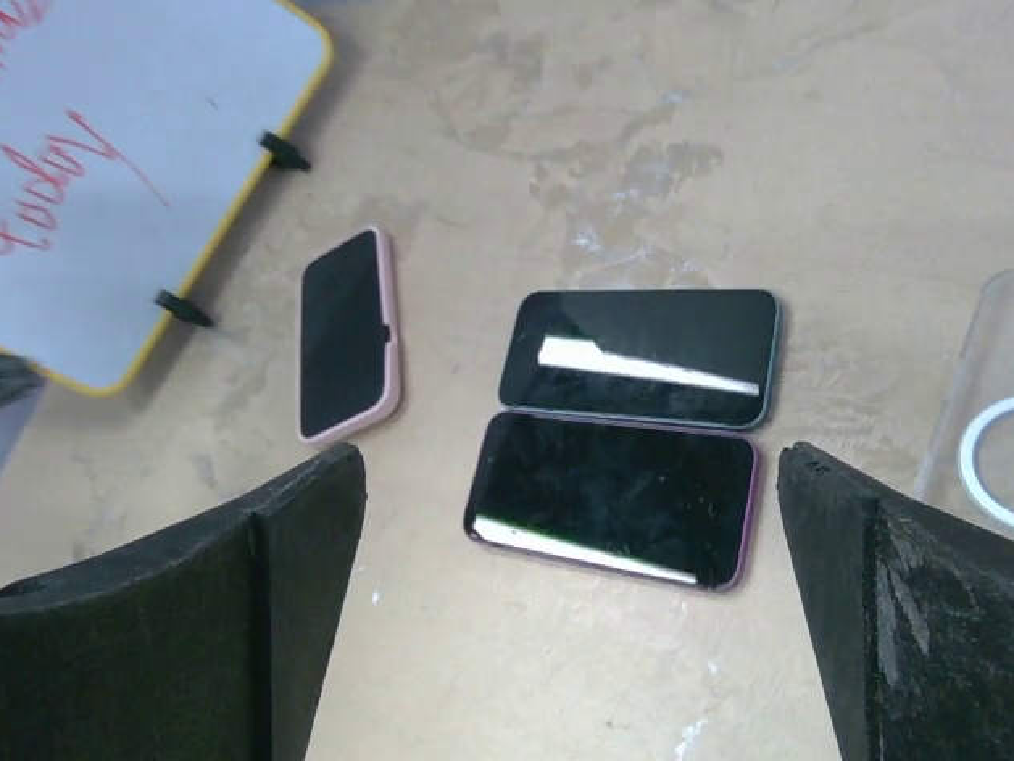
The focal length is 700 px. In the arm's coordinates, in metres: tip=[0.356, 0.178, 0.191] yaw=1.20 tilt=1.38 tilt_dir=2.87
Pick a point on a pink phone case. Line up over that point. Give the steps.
Pink phone case: at (378, 413)
Going straight down, the gripper lands at: (775, 589)
Offset right in the image ≈ -0.219 m
Offset up in the image ≈ 0.119 m
Image right, in the arm's axes = (cos(yaw), sin(yaw)) = (cos(1.20), sin(1.20)) = (0.362, 0.932)
Image up, in the arm's axes = (-sin(yaw), cos(yaw)) = (-0.932, 0.362)
Move = offset right * image right + offset up * image up = -0.219 * (0.362, 0.932) + 0.119 * (-0.932, 0.362) = (-0.190, -0.161) m
New position = tip + move = (0.356, 0.178) + (-0.190, -0.161) = (0.166, 0.017) m
Distance to move = sqrt((-0.190)^2 + (-0.161)^2) = 0.249 m
Lined up before moving (within 0.02 m)? 0.249 >= 0.02, so no
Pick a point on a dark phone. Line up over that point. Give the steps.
Dark phone: at (350, 361)
Going straight down, the gripper lands at: (775, 589)
Offset right in the image ≈ -0.242 m
Offset up in the image ≈ 0.157 m
Image right, in the arm's axes = (cos(yaw), sin(yaw)) = (cos(1.20), sin(1.20)) = (0.362, 0.932)
Image up, in the arm's axes = (-sin(yaw), cos(yaw)) = (-0.932, 0.362)
Move = offset right * image right + offset up * image up = -0.242 * (0.362, 0.932) + 0.157 * (-0.932, 0.362) = (-0.234, -0.169) m
New position = tip + move = (0.356, 0.178) + (-0.234, -0.169) = (0.122, 0.009) m
Distance to move = sqrt((-0.234)^2 + (-0.169)^2) = 0.289 m
Lined up before moving (within 0.02 m)? 0.289 >= 0.02, so no
